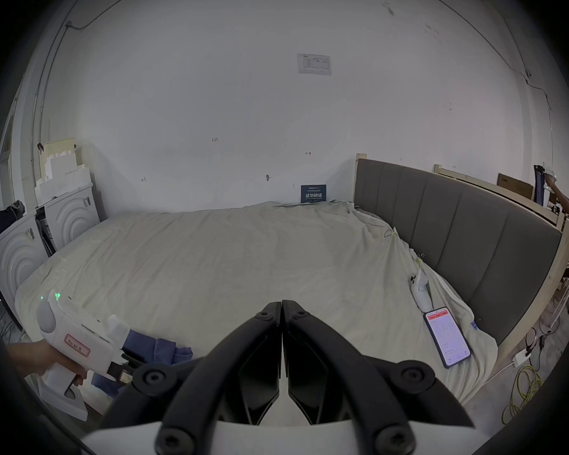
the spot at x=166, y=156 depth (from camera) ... 41.5 inches.
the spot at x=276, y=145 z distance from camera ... 43.0 inches.
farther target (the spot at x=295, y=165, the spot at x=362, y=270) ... The spot at x=295, y=165.
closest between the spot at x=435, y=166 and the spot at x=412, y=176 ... The spot at x=412, y=176.
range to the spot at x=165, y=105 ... 35.4 inches.
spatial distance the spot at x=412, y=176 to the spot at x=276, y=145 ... 32.7 inches.
